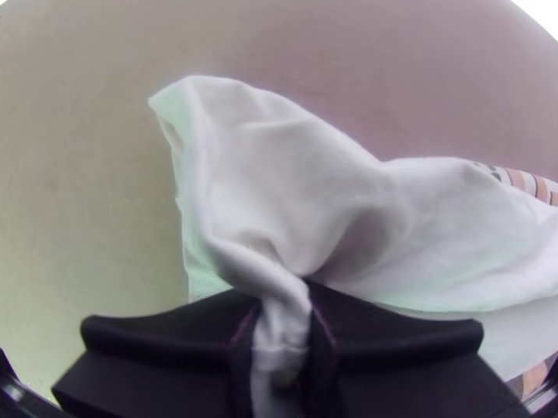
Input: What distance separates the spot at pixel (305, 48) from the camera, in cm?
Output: 9.7 cm
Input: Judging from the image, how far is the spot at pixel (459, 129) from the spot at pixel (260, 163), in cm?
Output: 9.4 cm
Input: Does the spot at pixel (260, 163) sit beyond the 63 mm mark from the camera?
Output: yes
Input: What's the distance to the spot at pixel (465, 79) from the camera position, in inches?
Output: 3.9 in
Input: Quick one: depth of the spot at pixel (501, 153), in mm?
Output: 102 mm
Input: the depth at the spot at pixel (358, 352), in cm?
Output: 3.7 cm
